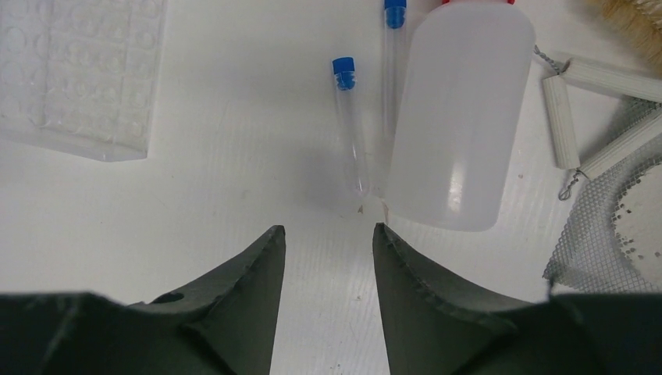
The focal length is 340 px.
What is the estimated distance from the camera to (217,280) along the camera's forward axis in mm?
85

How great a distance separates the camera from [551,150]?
20.2 cm

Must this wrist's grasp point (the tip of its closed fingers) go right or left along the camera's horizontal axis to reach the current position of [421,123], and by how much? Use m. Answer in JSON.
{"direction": "right", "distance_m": 0.046}

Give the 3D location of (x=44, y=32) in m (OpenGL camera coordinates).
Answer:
(-0.188, 0.104, -0.219)

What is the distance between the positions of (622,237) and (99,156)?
339 millimetres

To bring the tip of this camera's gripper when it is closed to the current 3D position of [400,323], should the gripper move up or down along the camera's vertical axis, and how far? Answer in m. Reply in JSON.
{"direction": "down", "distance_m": 0.017}

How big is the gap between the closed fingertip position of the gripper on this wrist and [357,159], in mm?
76

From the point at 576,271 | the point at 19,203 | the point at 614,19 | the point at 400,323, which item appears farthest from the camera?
the point at 19,203

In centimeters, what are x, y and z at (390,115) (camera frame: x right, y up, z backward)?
(3.6, 4.6, -20.8)

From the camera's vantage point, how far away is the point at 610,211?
201mm

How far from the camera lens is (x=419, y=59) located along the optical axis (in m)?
0.167

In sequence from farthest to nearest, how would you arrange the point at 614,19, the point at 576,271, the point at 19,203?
1. the point at 19,203
2. the point at 576,271
3. the point at 614,19

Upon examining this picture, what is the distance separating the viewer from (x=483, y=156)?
16.1 centimetres

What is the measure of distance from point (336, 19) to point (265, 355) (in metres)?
0.185

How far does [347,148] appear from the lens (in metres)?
0.213

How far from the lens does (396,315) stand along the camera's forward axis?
9.3 cm

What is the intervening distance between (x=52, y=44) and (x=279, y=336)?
0.812ft

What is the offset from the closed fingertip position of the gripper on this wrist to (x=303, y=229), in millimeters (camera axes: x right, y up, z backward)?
(-17, -8, -74)

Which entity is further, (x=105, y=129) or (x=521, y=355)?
(x=105, y=129)

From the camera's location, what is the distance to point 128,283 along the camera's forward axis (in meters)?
0.242

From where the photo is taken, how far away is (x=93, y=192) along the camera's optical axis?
0.765 ft

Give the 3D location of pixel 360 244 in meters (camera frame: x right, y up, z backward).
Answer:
(0.019, -0.036, -0.222)

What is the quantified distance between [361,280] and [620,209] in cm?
16.2

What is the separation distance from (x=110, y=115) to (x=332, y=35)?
0.155 m

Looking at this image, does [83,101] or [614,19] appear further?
[83,101]

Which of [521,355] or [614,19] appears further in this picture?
[614,19]

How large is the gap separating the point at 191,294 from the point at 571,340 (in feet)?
0.227
